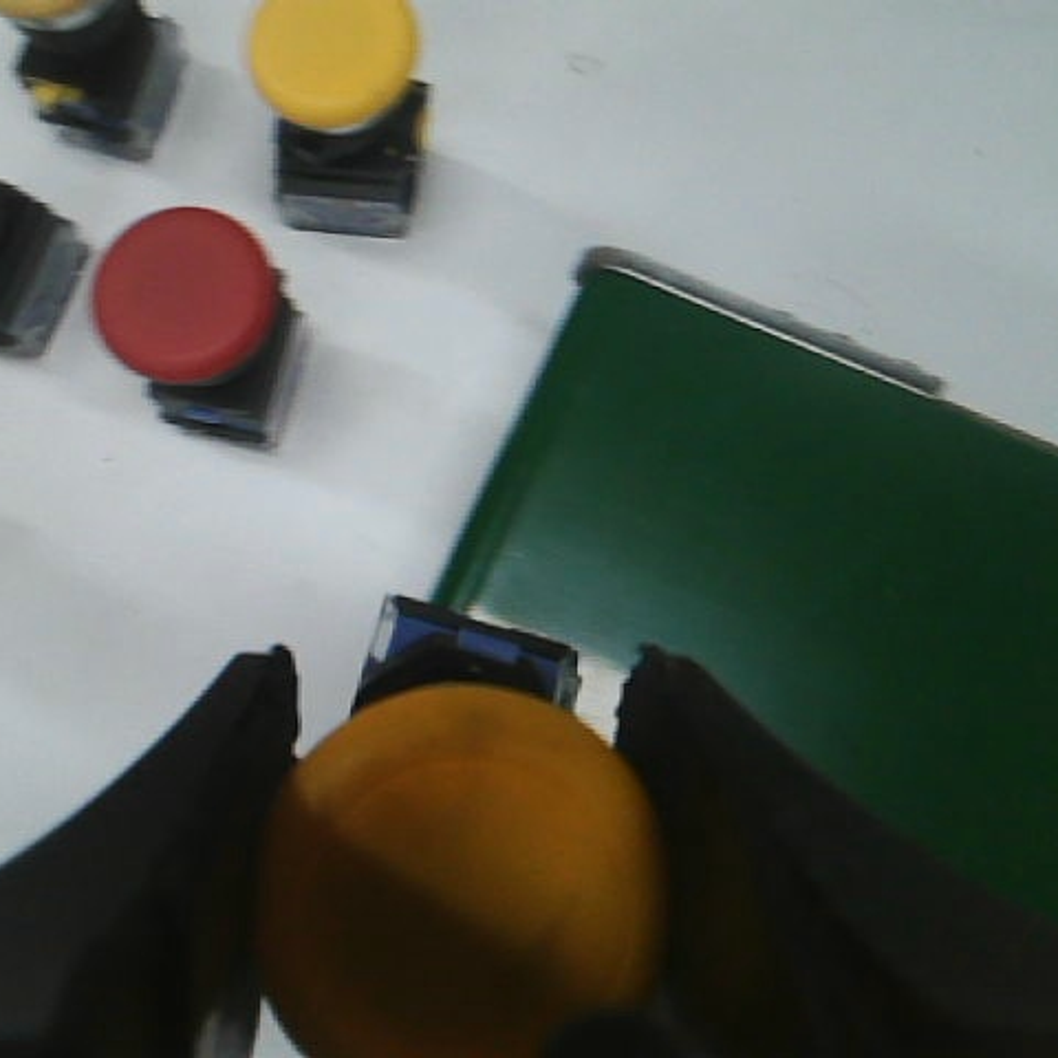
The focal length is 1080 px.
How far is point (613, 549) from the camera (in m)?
0.223
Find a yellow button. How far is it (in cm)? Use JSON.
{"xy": [333, 60], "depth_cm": 23.5}
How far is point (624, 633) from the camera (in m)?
0.220
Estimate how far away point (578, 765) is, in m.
0.101
